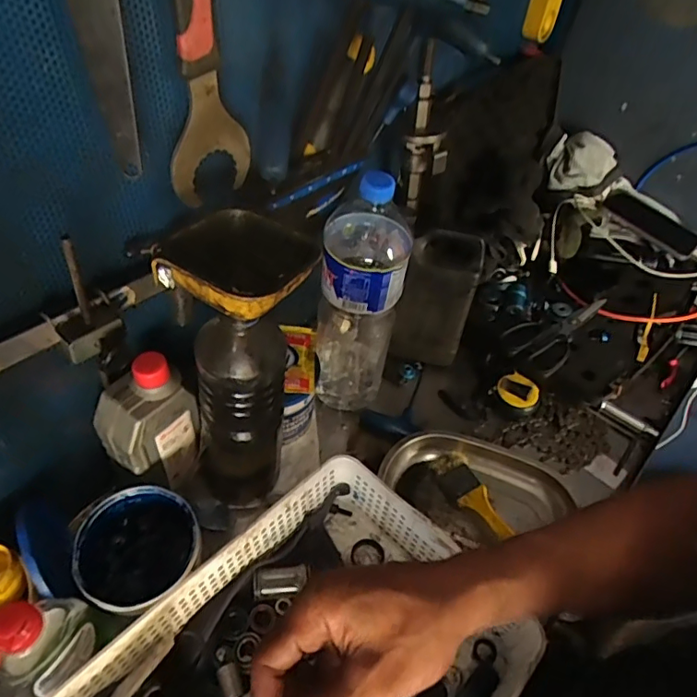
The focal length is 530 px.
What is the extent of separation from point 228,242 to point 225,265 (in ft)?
0.059

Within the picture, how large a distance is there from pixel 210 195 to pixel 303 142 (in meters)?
0.096

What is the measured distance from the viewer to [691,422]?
103.5cm

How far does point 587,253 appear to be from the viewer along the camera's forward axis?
31.77 inches

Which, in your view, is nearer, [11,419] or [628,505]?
[628,505]

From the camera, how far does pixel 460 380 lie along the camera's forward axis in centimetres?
71.7

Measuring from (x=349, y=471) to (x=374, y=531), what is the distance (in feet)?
0.259

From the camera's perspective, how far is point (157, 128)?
395 millimetres

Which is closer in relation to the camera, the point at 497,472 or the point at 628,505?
the point at 628,505

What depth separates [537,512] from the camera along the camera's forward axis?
0.594 metres

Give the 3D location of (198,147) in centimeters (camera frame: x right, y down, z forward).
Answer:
(-11.5, -15.5, 40.8)

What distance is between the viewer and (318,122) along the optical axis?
46.7 cm

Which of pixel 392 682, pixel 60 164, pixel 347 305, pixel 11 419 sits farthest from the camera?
pixel 347 305

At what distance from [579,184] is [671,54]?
0.218 metres

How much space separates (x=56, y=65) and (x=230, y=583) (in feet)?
1.420

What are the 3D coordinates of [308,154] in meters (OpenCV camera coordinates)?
(-0.037, -0.178, 0.485)

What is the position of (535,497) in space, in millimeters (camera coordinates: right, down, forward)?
(210, 168, 597)

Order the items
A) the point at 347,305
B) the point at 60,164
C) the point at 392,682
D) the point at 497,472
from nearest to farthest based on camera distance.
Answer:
the point at 392,682
the point at 60,164
the point at 347,305
the point at 497,472

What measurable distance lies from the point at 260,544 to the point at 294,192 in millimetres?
331

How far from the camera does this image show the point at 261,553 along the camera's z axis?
1.694 ft

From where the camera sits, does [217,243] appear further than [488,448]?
No

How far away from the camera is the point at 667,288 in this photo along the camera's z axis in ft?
2.420

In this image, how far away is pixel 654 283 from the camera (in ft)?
2.438
